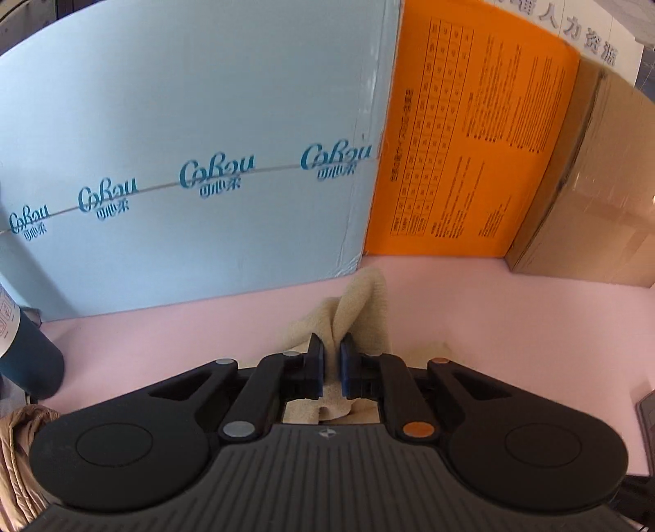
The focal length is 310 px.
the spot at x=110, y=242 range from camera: 0.23 m
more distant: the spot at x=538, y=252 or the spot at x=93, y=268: the spot at x=538, y=252
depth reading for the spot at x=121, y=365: 0.23 m
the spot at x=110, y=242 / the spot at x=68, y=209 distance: 0.05 m
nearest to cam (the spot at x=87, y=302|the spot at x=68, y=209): the spot at x=68, y=209
